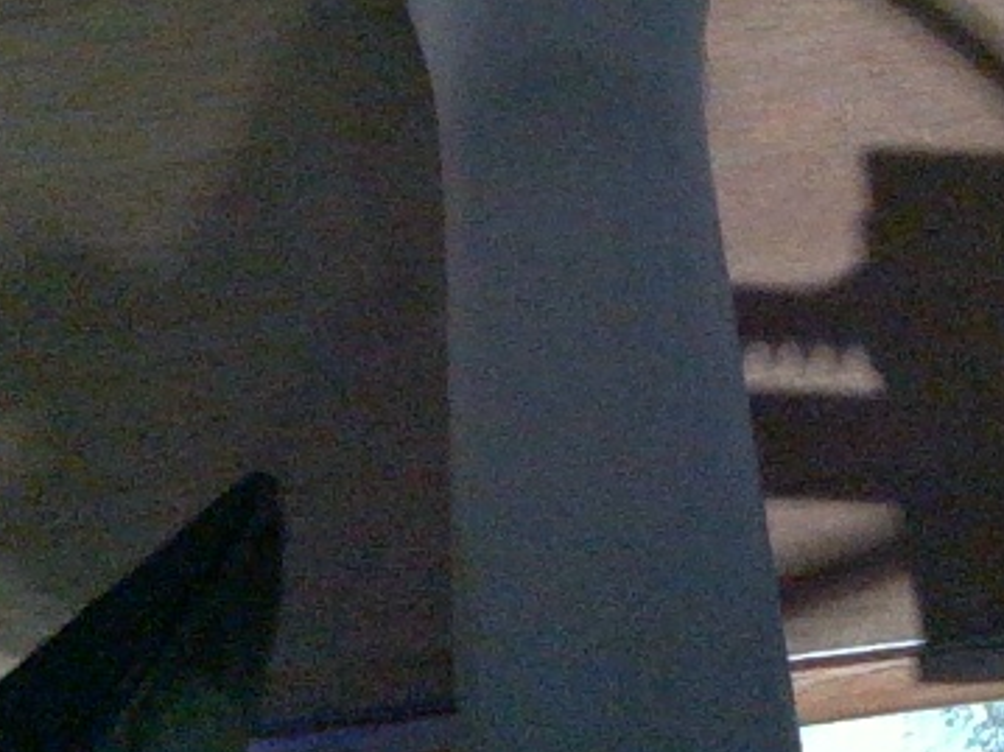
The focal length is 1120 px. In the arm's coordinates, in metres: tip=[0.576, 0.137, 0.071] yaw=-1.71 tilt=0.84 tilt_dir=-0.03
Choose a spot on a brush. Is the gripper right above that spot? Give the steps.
Brush: at (560, 60)
Going straight down, the gripper lands at: (671, 515)
Error right in the image ≈ -0.008 m
Error up in the image ≈ 0.036 m
Image right, in the arm's axes = (cos(yaw), sin(yaw)) = (cos(-1.71), sin(-1.71)) = (-0.139, -0.990)
Image up, in the arm's axes = (-sin(yaw), cos(yaw)) = (0.990, -0.139)
Move = error right × image right + error up × image up = -0.008 × (-0.139, -0.990) + 0.036 × (0.990, -0.139) = (0.037, 0.003) m
Goal = tip + move = (0.576, 0.137) + (0.037, 0.003) = (0.613, 0.140) m
Distance to move = √(0.037² + 0.003²) = 0.037 m
Lined up (within 0.02 m)? 0.037 ≥ 0.02, so no
